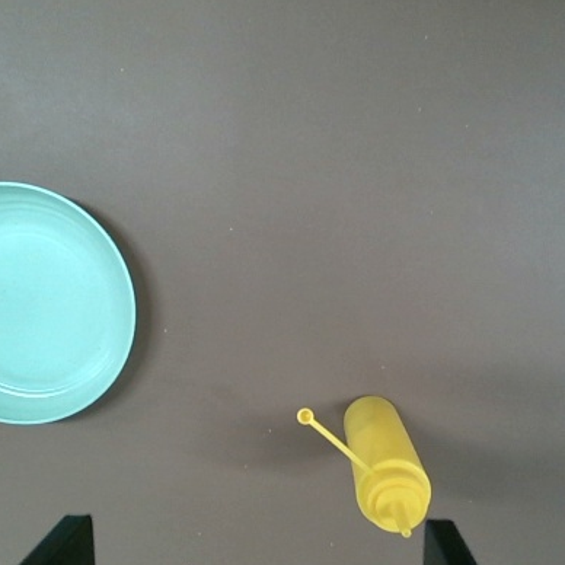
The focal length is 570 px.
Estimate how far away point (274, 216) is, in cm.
46.1
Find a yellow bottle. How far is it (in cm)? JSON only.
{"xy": [392, 484], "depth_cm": 34.1}
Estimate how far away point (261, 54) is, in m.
0.439
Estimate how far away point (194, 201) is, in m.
0.460
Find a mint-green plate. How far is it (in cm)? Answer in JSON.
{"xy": [13, 300], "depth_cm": 47.2}
